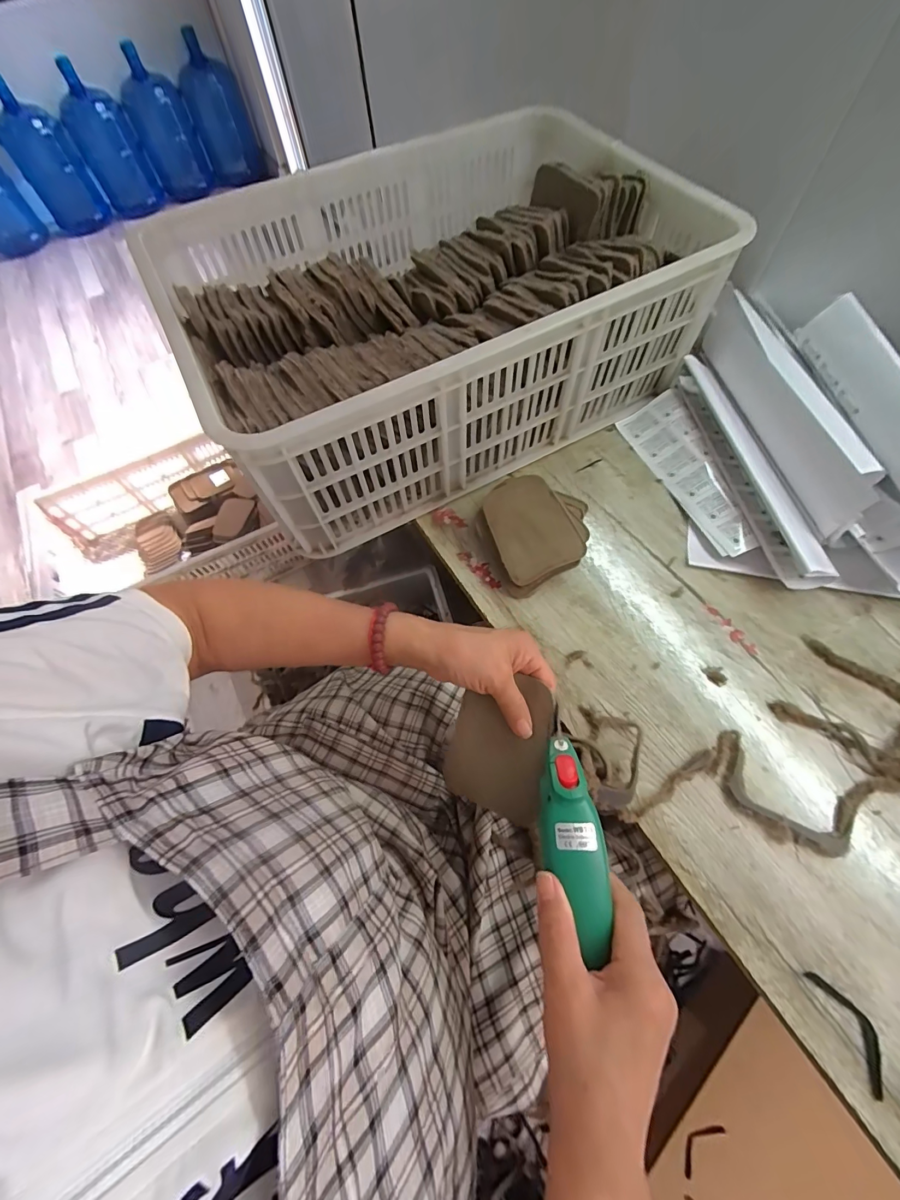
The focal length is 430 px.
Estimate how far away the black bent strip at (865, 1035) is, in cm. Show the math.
Endpoints: (808, 971), (882, 1101)
Physical span ≈ 11.3 cm
Span in pixels = √((882 - 808)² + (1101 - 971)²) = 150 px
Distance from the camera = focal length × physical span / span in pixels = 430 × 11.3 / 150 = 32.4 cm
